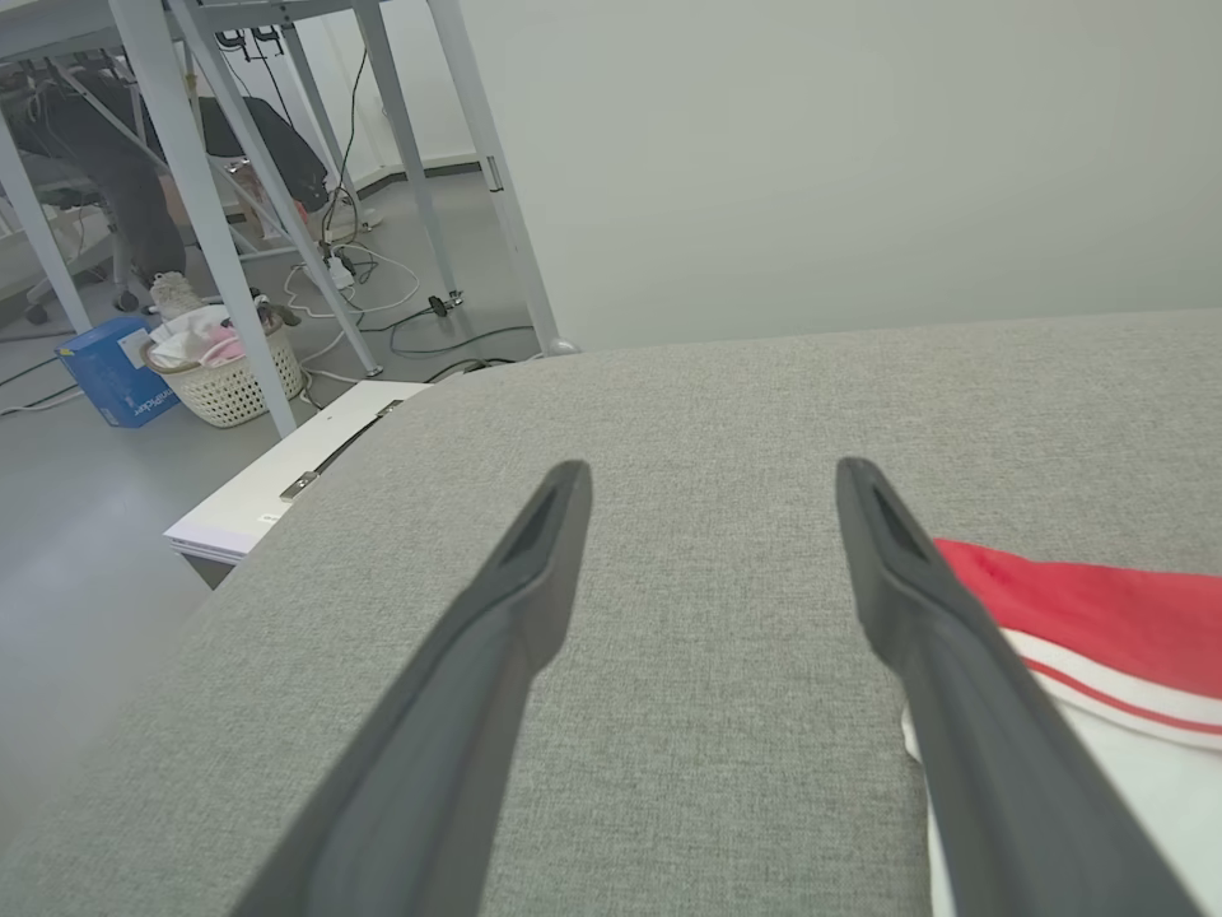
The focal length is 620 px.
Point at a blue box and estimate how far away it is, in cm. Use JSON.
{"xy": [131, 396], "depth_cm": 135.3}
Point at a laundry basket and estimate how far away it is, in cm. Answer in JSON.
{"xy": [215, 390], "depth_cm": 122.0}
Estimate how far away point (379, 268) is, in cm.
199.7
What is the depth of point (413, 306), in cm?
168.8
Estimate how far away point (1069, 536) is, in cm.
24.2
